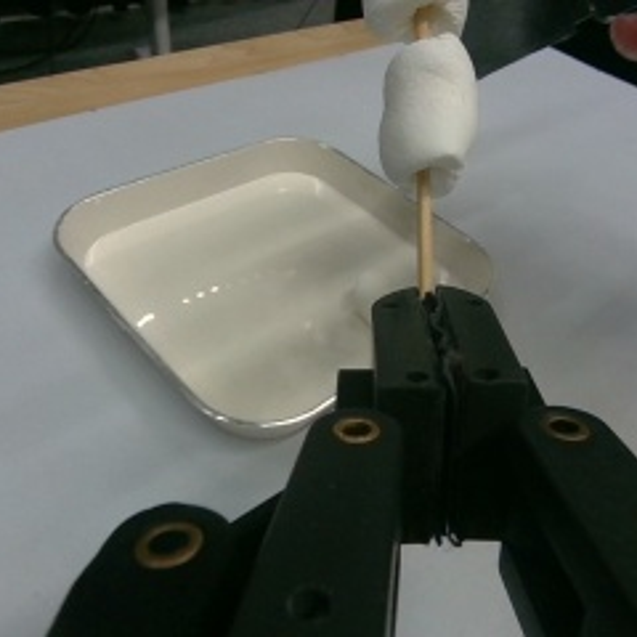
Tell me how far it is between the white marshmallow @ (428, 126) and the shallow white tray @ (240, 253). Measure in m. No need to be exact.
~0.15 m
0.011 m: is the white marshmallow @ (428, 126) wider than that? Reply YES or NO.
YES
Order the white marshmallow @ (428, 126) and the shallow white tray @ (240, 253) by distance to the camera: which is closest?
the white marshmallow
